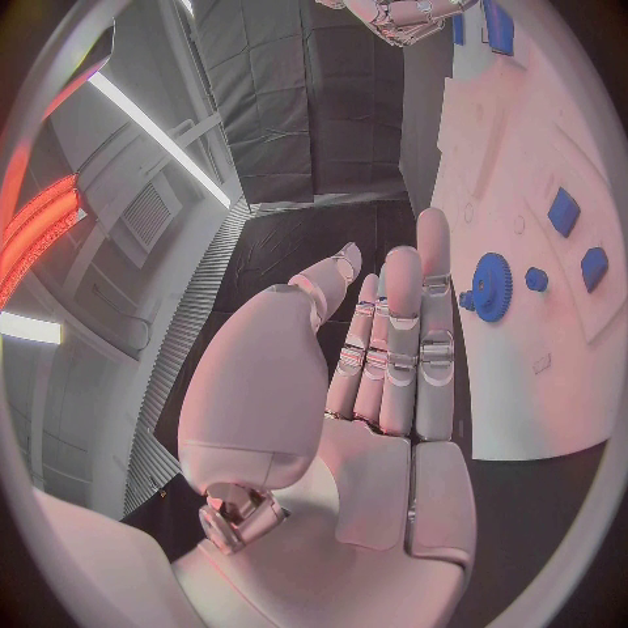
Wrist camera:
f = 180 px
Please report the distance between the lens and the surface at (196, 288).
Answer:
44.6 inches.
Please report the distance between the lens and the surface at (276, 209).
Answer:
50.0 inches.
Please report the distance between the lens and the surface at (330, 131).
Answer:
32.2 inches.
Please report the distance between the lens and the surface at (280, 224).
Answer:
46.0 inches.
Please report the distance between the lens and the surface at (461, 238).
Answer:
7.8 inches.
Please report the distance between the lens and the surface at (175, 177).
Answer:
54.9 inches.
